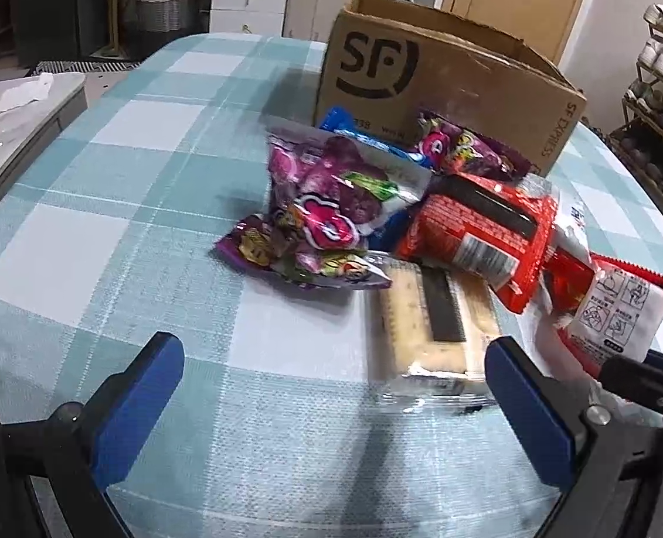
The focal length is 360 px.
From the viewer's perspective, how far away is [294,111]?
290mm

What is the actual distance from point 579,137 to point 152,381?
1.968ft

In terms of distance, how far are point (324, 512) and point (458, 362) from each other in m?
0.081

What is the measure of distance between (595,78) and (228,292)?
8.198ft

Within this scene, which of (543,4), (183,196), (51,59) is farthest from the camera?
(543,4)

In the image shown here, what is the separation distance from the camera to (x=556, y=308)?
19.5 cm

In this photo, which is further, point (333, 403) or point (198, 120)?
point (198, 120)

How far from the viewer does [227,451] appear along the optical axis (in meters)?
0.119

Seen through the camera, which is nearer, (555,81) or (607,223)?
(555,81)

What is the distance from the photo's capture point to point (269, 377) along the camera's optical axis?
0.142 m

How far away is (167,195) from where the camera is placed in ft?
0.646

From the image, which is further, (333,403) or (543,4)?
(543,4)

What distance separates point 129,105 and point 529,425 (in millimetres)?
342

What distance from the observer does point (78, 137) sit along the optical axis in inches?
8.54

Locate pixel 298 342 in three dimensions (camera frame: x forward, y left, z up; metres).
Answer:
(0.156, 0.014, -0.032)

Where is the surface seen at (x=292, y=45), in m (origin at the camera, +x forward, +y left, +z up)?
(0.419, 0.053, 0.300)

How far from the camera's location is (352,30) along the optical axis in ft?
0.654

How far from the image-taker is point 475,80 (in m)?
0.211

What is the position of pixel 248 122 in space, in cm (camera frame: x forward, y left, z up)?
(26.5, 6.6, 11.5)

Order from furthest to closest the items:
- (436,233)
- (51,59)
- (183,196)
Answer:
(51,59) → (183,196) → (436,233)

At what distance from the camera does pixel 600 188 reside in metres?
0.332

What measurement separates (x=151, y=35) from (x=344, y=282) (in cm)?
178.1
